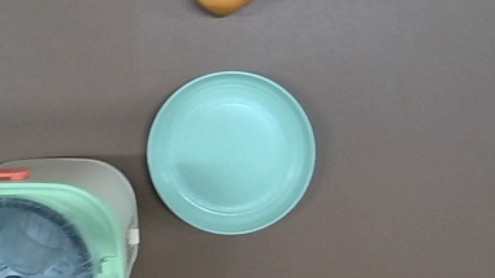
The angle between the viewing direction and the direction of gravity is 10 deg.
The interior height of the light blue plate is 17 millimetres.
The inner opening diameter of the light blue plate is 186 millimetres.
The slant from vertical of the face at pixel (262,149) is 88 deg.
